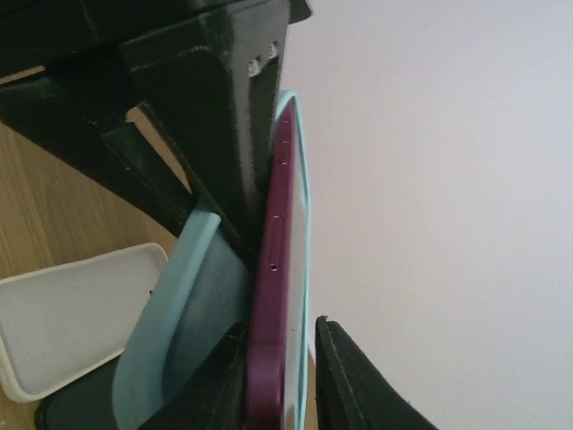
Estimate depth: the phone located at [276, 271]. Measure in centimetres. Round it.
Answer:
about 9 centimetres
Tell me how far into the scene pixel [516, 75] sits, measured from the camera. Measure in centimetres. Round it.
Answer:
about 42 centimetres
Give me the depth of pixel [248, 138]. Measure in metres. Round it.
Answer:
about 0.09 metres
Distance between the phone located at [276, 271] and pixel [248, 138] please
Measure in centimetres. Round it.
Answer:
about 3 centimetres
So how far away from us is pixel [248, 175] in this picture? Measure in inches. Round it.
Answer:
about 4 inches
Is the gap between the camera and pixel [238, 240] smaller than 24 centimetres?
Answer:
yes
